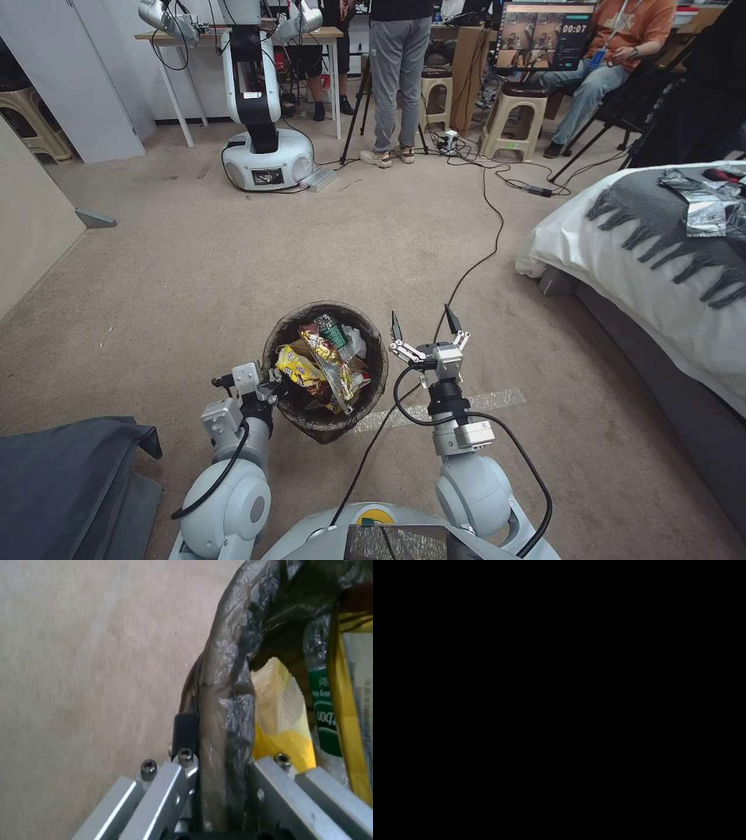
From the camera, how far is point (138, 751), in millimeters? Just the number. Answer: 420
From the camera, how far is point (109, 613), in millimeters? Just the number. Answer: 619
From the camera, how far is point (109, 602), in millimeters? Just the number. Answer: 645
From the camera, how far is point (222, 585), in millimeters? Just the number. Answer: 889
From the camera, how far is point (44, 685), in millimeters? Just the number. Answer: 447
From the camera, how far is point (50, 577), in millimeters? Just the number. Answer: 638
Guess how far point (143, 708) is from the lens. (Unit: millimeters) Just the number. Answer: 474
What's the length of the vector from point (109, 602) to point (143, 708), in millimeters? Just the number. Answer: 354
